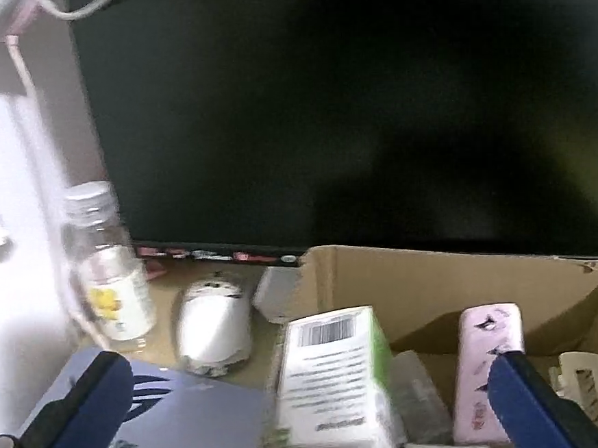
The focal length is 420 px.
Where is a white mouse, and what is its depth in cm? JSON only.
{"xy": [212, 324], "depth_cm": 32.7}
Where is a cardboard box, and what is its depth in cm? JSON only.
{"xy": [577, 305], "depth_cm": 27.0}
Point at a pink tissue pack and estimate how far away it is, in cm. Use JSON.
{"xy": [490, 330], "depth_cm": 25.2}
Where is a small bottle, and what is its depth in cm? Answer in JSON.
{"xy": [109, 271], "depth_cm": 30.2}
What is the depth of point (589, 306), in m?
0.269
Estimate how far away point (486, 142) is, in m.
0.225
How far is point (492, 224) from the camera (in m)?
0.257
